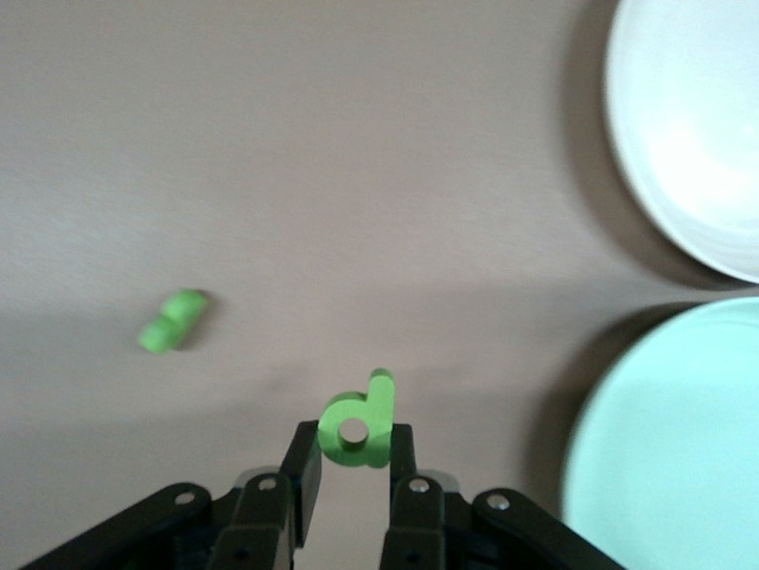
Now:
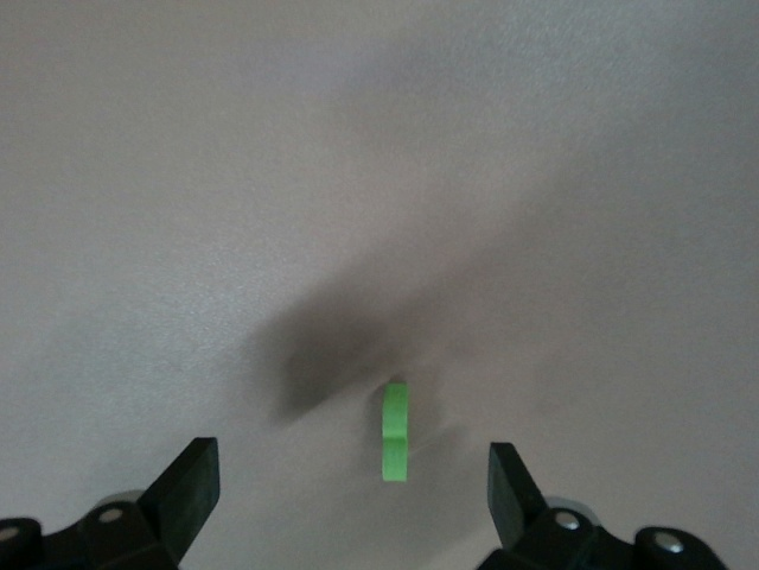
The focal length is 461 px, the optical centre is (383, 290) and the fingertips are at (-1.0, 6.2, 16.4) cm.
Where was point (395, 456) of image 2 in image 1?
[155, 329]
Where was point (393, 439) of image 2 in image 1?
[163, 316]
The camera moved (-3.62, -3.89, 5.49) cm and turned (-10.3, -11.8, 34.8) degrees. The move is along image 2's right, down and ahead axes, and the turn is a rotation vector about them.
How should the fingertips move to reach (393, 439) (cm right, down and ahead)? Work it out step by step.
In image 1: (163, 316)
Lens distortion: small
With the camera's turn undone = (163, 316) rotated by (10.3, 11.8, -34.8) degrees = (293, 323)
Parallax in y = 323 - 439 = -116 px
Pixels from centre = 323 - 290 = 33 px
Depth = (focal length × move down - pixels from centre × move ahead) / parallax = (461 × (-3.89) - 33 × 5.49) / (-116) = (-1793.29 - 181.17) / (-116) = -1974.46 / (-116) = 17.0 cm
Right of the camera = (x - centre x) × depth / focal length = (393 - 383) × 17.0 / 461 = 0.4 cm
Down from the camera = (y - centre y) × depth / focal length = (439 - 290) × 17.0 / 461 = 5.5 cm
Offset = (right, down, depth) - fingertips = (0.4, 5.5, 17.0) - (-1.0, 6.2, 16.4) = (1.4, -0.7, 0.6) cm
Would the fingertips close on that exact spot? maybe
